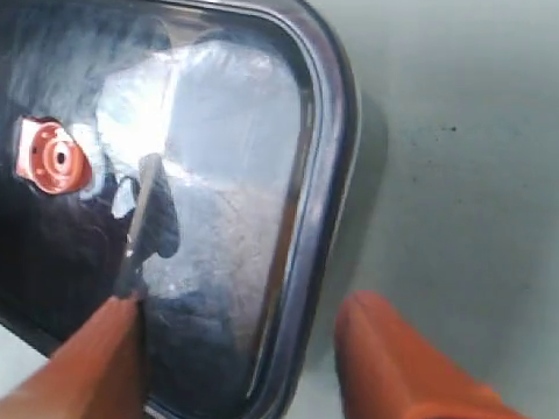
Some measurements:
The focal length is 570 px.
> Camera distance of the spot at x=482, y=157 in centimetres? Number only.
21.6
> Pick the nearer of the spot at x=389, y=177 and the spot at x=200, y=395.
spot at x=200, y=395
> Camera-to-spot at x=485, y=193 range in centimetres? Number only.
21.5
